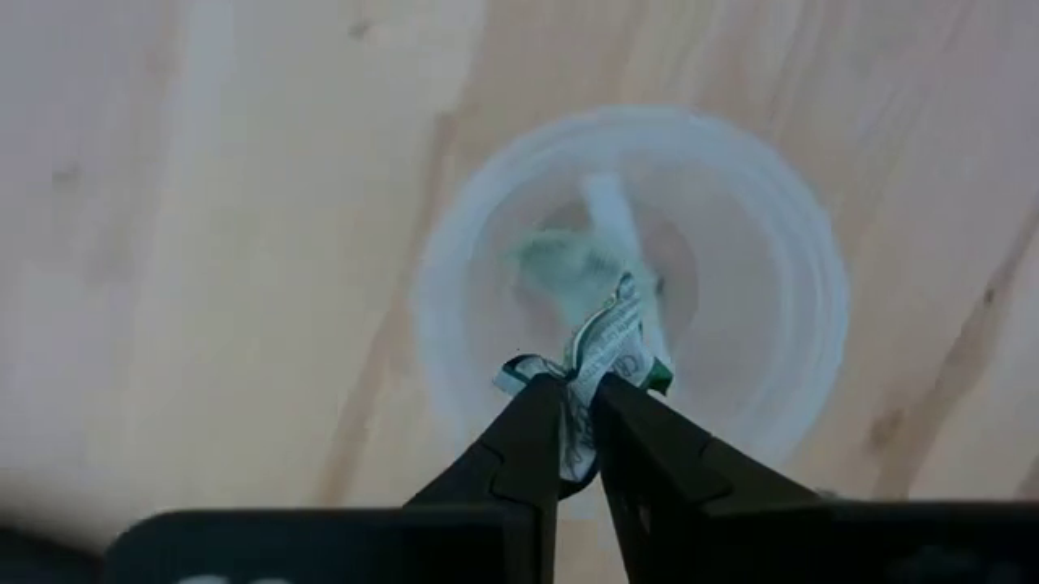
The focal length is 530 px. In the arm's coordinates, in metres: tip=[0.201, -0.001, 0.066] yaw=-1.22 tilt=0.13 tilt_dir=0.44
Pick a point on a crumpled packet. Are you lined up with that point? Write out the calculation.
Crumpled packet: pixel (604, 360)
Going straight down, the gripper lands at: (556, 302)
Gap right in the image ≈ 0.007 m
Gap up in the image ≈ 0.007 m (as if seen from straight overhead; perspective puts the point's pixel below the landing spot)
Image right, in the arm's axes = (cos(yaw), sin(yaw)) = (cos(-1.22), sin(-1.22)) = (0.344, -0.939)
Image up, in the arm's axes = (-sin(yaw), cos(yaw)) = (0.939, 0.344)
Move = gap right * image right + gap up * image up = 0.007 * (0.344, -0.939) + 0.007 * (0.939, 0.344) = (0.009, -0.004) m
Target = tip + move = (0.201, -0.001) + (0.009, -0.004) = (0.210, -0.005) m
Distance to move = sqrt(0.009^2 + (-0.004)^2) = 0.010 m
Lined up (within 0.02 m)? 0.010 < 0.02, so yes
